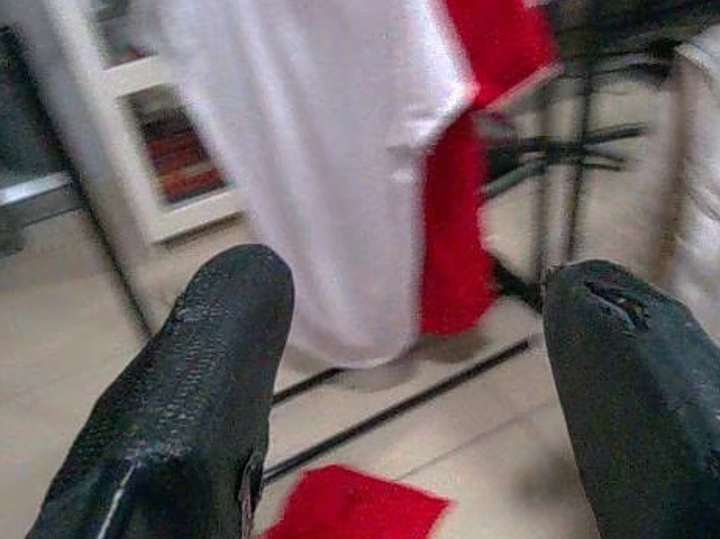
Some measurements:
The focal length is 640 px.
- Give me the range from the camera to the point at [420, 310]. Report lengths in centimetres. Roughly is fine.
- The point at [420, 310] sits about 95 cm away.
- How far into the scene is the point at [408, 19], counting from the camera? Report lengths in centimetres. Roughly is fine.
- The camera is 66 cm from the point at [408, 19].
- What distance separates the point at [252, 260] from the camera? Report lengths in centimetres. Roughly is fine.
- 10 cm.
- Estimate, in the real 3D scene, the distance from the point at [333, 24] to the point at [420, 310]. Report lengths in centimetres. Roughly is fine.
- About 44 cm, straight-line.
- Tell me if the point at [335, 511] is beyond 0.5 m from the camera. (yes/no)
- Yes.
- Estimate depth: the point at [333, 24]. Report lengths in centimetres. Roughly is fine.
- Its depth is about 70 cm.
